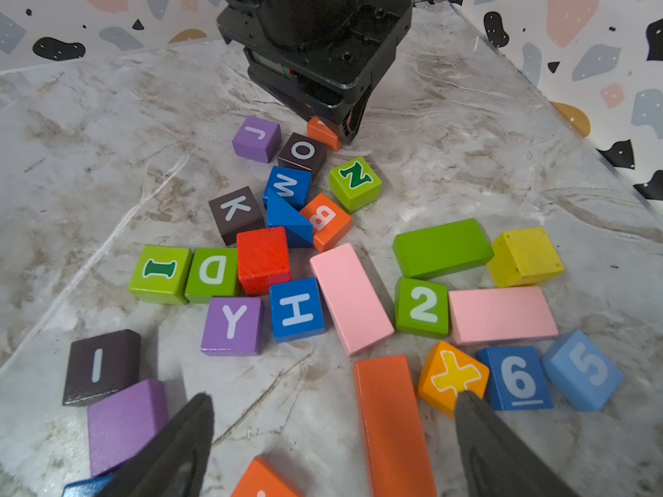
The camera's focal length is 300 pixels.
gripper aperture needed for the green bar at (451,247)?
1.2 inches
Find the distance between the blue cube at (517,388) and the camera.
6.4 inches
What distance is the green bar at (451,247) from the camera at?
7.9 inches
